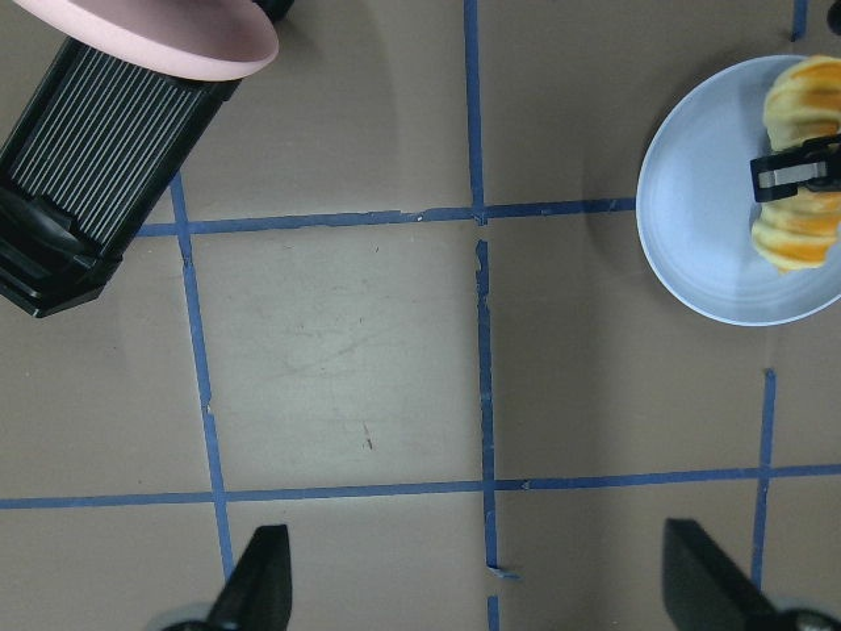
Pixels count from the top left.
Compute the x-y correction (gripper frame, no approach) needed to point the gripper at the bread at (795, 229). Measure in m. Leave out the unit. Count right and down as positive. (0.26, -0.09)
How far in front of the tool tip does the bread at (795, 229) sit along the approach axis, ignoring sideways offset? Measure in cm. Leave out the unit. 29
